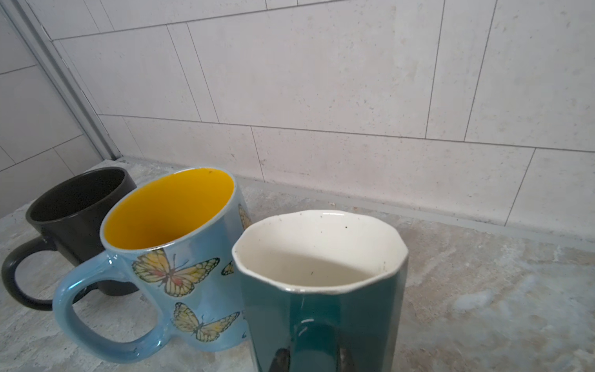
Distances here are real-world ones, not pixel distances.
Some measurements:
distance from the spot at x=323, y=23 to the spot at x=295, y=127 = 4.6 inches
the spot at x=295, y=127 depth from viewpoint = 14.3 inches
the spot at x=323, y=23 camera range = 11.1 inches
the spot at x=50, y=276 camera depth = 12.7 inches
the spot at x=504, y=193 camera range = 10.6 inches
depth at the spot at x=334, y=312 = 3.7 inches
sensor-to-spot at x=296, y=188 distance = 15.4 inches
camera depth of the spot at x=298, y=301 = 3.7 inches
